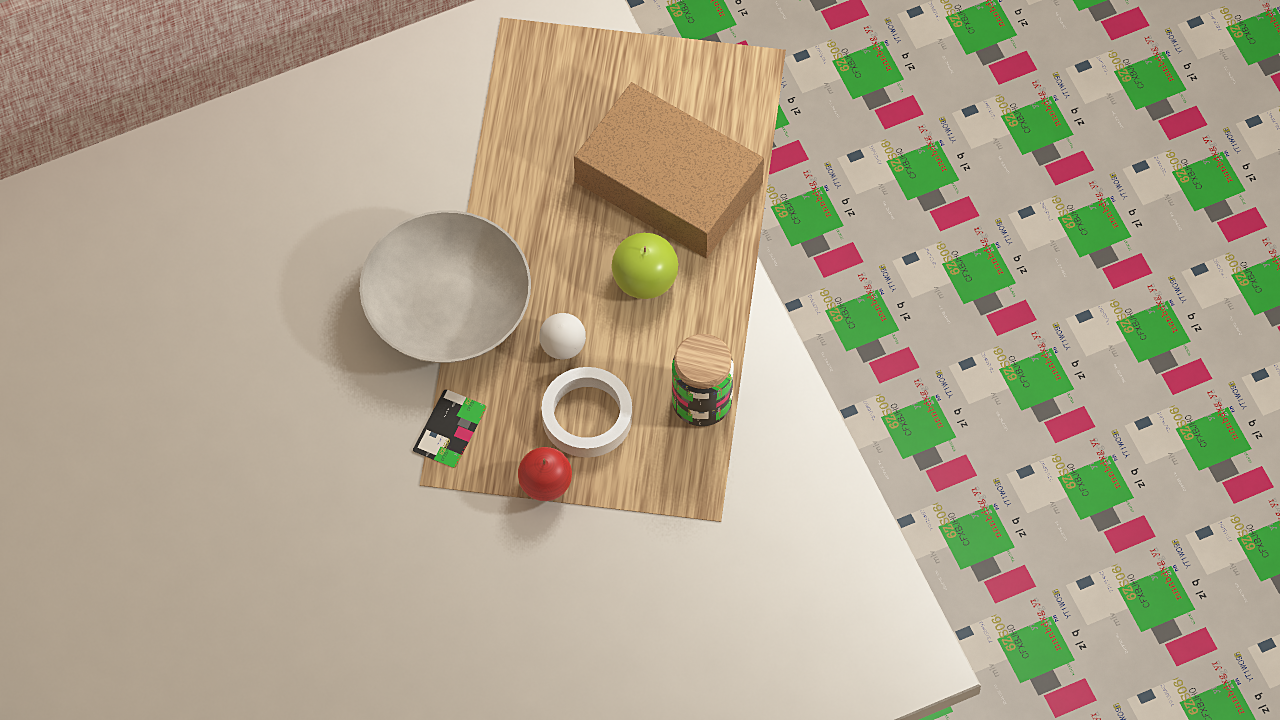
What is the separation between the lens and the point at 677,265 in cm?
476.5

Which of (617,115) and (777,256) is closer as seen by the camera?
(617,115)

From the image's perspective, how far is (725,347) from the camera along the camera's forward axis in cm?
464.1

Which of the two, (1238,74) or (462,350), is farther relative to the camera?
(1238,74)

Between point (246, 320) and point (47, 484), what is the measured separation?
0.982 feet

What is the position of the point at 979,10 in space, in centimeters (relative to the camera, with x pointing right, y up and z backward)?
(47.2, 48.6, -577.9)

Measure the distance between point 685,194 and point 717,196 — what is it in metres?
0.04

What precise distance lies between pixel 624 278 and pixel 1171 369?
3.513 feet

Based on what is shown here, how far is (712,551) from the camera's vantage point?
4651 millimetres

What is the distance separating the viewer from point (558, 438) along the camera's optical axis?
15.374 feet

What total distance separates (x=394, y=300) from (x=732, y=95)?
1.574ft

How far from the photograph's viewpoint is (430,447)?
4.71 meters

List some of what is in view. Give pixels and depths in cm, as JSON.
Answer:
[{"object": "card", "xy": [449, 428], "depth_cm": 471.8}, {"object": "bowl", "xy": [445, 286], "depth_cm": 479.6}]

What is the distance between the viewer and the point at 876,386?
5.52m

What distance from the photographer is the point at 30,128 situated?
4.96 meters

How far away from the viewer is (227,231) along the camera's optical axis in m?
4.83

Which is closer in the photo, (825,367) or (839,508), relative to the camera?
(839,508)

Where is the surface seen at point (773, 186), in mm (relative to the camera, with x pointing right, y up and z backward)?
(182, 236, -5654)
